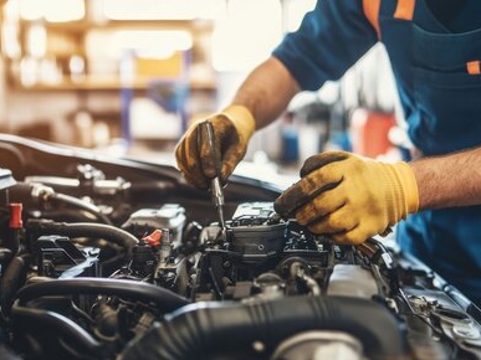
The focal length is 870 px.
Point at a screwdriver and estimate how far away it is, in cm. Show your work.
Location: (218, 163)
Endpoints: (205, 121), (224, 229)
Apparent size = √((224 − 205)² + (229 − 121)²) = 110 px
Actual size ≈ 17.5 cm
Depth = focal length × actual size ÷ apparent size = 870 × 17.5 ÷ 110 = 138.4 cm
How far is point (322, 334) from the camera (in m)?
0.90
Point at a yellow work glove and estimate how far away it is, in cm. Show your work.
Location: (349, 196)
Endpoints: (275, 201), (416, 193)
Apparent size = √((416 − 275)² + (201 − 193)²) = 141 px
Actual size ≈ 19.6 cm
Depth = focal length × actual size ÷ apparent size = 870 × 19.6 ÷ 141 = 120.9 cm
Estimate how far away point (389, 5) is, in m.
1.51
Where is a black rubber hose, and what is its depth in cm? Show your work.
Location: (264, 329)
Endpoints: (124, 349), (398, 332)
Apparent size = √((398 − 124)² + (349 − 332)²) = 275 px
Actual size ≈ 28.6 cm
Depth = focal length × actual size ÷ apparent size = 870 × 28.6 ÷ 275 = 90.5 cm
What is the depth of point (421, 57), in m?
1.46
